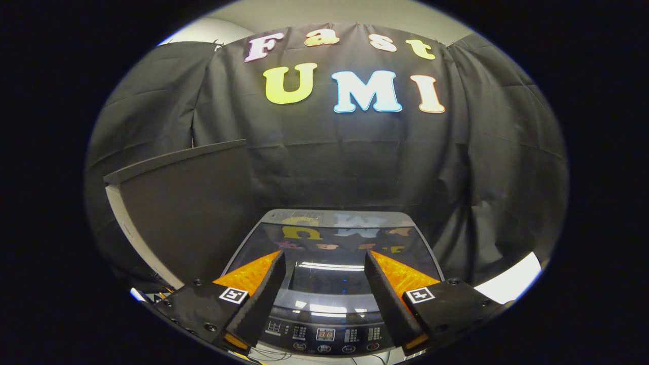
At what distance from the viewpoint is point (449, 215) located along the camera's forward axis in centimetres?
78.9

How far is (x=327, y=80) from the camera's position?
2.464ft

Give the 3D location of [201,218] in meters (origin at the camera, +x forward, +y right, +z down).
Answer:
(0.215, -0.205, 0.065)

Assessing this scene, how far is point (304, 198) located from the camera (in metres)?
0.927

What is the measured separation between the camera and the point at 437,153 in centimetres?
73.4

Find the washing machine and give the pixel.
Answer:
(332, 219)

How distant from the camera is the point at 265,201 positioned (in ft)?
3.075

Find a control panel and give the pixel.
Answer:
(324,332)

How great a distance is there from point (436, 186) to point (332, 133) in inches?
26.35

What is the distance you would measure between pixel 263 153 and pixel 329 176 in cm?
40.0

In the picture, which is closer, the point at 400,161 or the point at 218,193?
the point at 218,193

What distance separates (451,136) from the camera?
2.261ft

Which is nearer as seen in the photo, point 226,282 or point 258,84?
point 226,282

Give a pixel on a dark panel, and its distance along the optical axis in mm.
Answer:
(187, 203), 186 mm

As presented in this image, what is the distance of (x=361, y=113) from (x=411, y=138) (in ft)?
0.969

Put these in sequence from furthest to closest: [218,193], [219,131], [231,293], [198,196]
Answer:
[219,131], [218,193], [198,196], [231,293]

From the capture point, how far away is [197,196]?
0.691 feet

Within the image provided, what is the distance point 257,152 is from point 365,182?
0.634 metres

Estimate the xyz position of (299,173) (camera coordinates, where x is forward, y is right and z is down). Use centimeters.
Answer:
(90.2, -13.8, -5.6)

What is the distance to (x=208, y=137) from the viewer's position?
80.6cm
